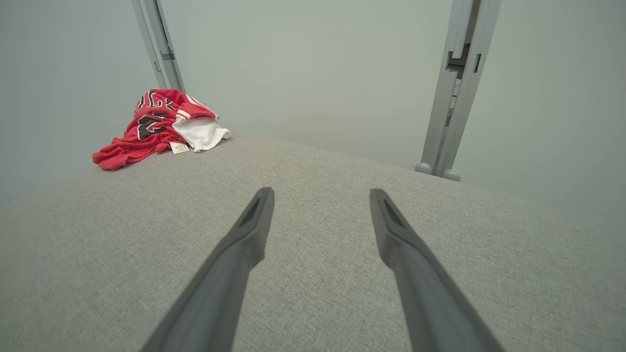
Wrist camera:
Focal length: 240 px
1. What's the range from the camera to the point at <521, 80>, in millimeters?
445 mm
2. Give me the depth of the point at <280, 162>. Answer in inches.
15 in
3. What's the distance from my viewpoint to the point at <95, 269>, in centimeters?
22 cm
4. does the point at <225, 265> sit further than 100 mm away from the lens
no
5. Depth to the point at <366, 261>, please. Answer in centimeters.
21 cm
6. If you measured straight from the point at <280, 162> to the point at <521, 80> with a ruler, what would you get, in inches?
19 in
